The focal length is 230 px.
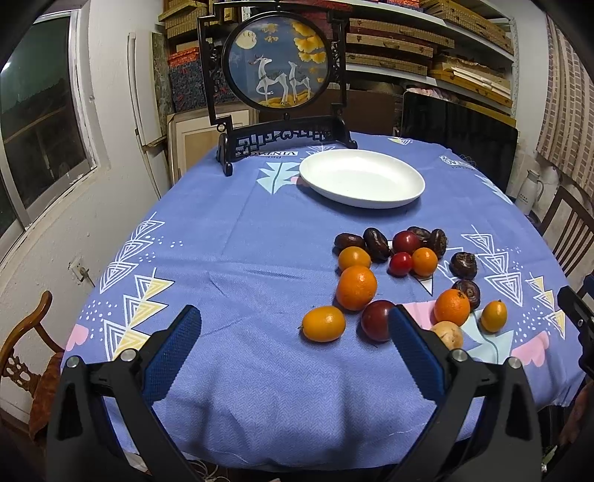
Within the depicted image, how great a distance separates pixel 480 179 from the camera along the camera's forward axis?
48.8cm

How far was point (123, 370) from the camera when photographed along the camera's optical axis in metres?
0.053

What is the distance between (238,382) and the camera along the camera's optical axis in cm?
17.4

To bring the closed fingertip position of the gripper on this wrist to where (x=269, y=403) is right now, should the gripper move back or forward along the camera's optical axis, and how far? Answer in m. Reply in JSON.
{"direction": "forward", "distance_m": 0.028}

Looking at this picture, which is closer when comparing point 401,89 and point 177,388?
point 177,388

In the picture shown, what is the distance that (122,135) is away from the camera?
948 millimetres

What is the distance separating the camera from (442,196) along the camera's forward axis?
42.0 cm

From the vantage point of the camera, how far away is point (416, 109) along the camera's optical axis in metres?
1.025

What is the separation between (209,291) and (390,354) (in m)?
0.213

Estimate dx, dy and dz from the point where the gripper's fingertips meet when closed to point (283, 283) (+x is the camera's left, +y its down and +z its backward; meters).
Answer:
(0.012, 0.012, -0.138)

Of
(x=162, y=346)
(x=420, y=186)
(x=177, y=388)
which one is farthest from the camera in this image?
(x=420, y=186)

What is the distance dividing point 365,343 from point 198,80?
173.3 centimetres

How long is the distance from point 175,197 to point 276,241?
0.901 feet

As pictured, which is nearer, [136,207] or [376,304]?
[376,304]

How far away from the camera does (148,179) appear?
1259 mm

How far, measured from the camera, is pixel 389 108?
1.122 m

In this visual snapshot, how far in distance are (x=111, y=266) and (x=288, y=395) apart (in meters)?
0.329

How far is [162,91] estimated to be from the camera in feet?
3.728

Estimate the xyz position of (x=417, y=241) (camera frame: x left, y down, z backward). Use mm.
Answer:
(-165, -4, -273)

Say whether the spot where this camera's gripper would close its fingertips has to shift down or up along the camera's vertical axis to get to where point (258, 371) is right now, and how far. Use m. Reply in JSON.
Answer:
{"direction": "down", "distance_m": 0.082}

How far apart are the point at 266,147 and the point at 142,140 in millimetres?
1108

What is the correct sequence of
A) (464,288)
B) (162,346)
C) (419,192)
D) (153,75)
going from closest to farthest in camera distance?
(162,346) < (464,288) < (419,192) < (153,75)

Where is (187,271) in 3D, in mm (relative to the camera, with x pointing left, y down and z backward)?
(142, 36, -280)

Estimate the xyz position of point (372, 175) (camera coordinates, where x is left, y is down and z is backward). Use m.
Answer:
(-0.177, -0.155, -0.477)

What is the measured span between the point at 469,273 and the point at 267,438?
0.307 metres

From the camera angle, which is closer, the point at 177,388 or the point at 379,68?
the point at 177,388

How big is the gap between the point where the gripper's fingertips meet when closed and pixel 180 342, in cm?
6.8
